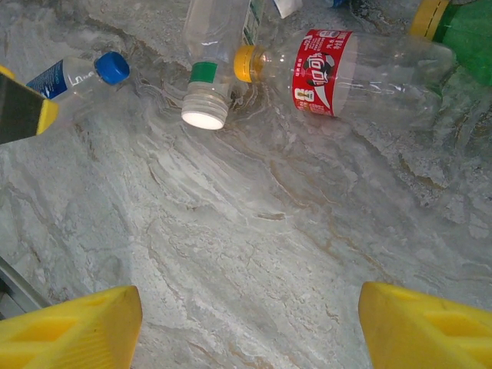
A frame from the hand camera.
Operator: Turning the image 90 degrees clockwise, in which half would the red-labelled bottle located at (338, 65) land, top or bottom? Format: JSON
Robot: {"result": "bottom"}
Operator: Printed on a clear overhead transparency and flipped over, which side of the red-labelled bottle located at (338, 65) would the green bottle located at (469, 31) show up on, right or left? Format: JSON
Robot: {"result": "left"}
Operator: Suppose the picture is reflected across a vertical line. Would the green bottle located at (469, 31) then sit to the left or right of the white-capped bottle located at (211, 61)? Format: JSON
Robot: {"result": "left"}
